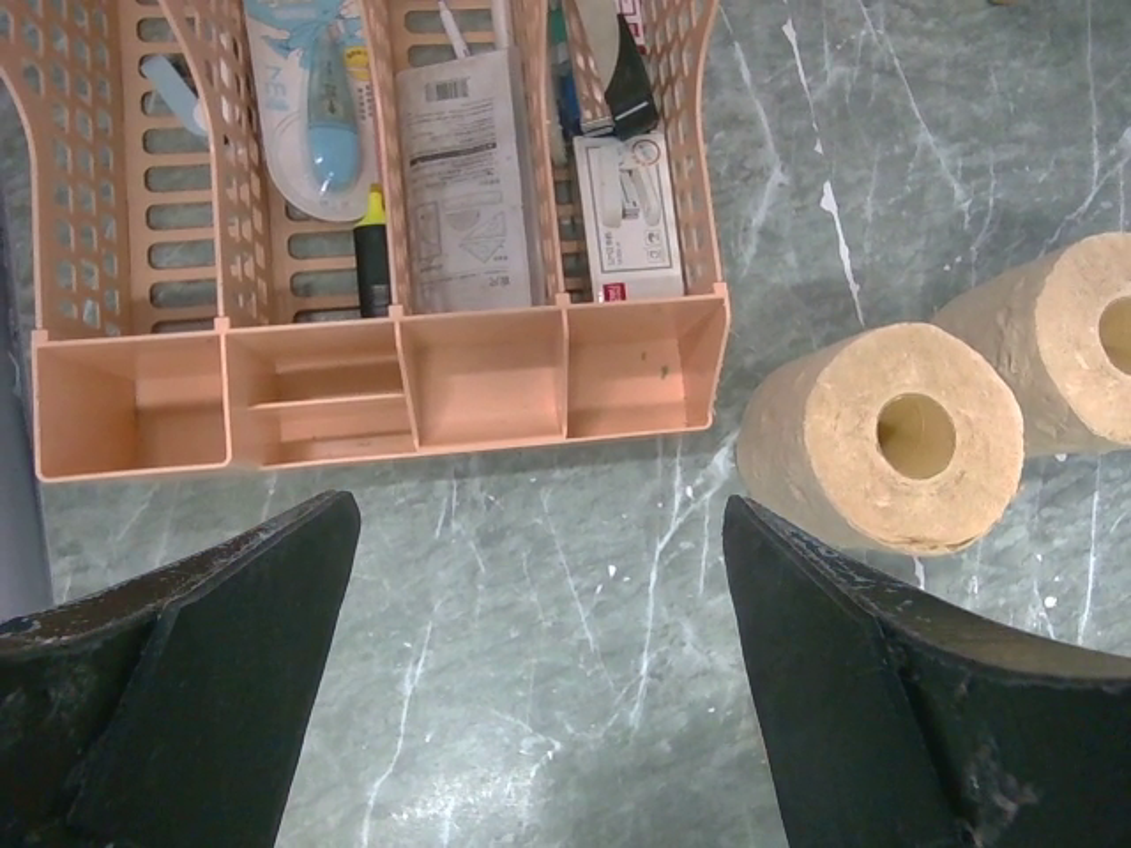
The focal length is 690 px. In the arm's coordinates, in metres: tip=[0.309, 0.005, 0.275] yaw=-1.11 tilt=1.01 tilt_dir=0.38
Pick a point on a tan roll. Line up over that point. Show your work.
Tan roll: pixel (902, 484)
Going straight down, the gripper lands at: (519, 520)
Gap right in the image ≈ 0.177 m
Gap up in the image ≈ 0.016 m
Image right, in the arm's axes = (cos(yaw), sin(yaw)) = (cos(-1.11), sin(-1.11)) = (0.445, -0.896)
Image up, in the arm's axes = (-sin(yaw), cos(yaw)) = (0.896, 0.445)
Move = gap right × image right + gap up × image up = 0.177 × (0.445, -0.896) + 0.016 × (0.896, 0.445) = (0.093, -0.151) m
Goal = tip + move = (0.309, 0.005) + (0.093, -0.151) = (0.402, -0.146) m
Length of the move = √(0.093² + (-0.151)²) = 0.177 m
Lined up already (within 0.02 m)? 0.177 ≥ 0.02, so no
